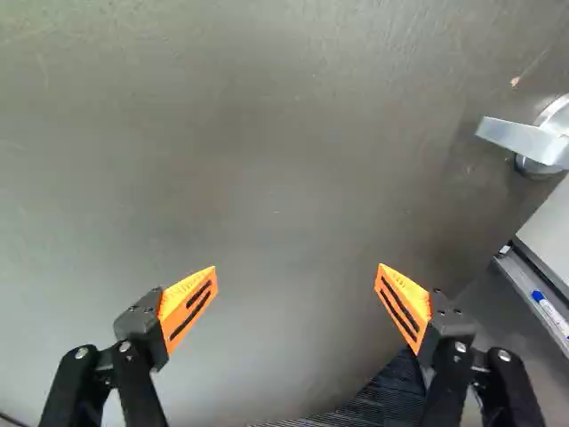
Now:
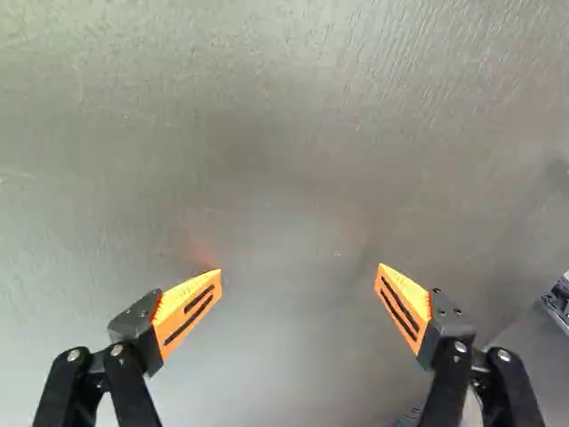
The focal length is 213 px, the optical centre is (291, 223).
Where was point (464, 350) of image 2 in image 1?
on the gripper
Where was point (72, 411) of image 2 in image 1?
on the gripper
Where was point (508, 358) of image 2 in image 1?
on the gripper
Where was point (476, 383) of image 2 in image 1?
on the gripper
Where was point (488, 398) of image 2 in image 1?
on the gripper
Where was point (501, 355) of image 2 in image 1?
on the gripper
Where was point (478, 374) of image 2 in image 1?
on the gripper
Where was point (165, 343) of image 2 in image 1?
moved
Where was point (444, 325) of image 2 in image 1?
on the gripper
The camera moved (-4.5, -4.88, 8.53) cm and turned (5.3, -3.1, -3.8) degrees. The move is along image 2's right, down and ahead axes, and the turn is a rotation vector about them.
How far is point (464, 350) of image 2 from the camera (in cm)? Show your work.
Match in image 1: it moves with the camera, so can't triangulate
Estimated depth ≈ 10.2 cm
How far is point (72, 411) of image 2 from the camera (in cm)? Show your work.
Match in image 1: it moves with the camera, so can't triangulate
Estimated depth ≈ 7.7 cm
